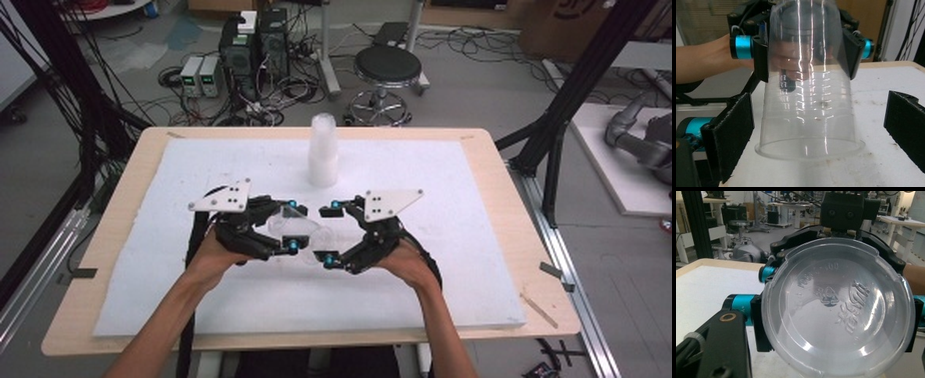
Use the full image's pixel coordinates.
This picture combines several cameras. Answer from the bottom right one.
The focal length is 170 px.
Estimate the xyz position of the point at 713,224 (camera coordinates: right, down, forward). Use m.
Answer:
(-1.209, -0.827, 2.431)

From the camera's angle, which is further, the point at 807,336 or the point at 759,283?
the point at 759,283

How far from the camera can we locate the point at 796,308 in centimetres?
8.4

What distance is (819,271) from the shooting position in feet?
0.270

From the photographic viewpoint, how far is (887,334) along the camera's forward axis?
0.236ft

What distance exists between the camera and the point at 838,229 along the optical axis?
18.3 centimetres

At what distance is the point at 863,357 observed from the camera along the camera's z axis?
72 millimetres

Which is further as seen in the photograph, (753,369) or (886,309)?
(753,369)

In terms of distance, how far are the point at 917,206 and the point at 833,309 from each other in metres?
5.743

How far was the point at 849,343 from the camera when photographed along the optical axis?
0.076 meters

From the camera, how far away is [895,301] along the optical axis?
0.246ft

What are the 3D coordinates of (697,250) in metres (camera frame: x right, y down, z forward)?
(-0.741, -0.245, 1.273)

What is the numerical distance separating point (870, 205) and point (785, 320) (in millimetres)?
152

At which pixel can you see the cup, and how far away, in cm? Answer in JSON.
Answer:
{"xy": [835, 308], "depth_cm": 8.1}

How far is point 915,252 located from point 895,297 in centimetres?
404.2

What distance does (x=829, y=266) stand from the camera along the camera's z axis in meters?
0.082

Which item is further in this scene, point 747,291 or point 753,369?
point 747,291

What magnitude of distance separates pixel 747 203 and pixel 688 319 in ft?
14.477
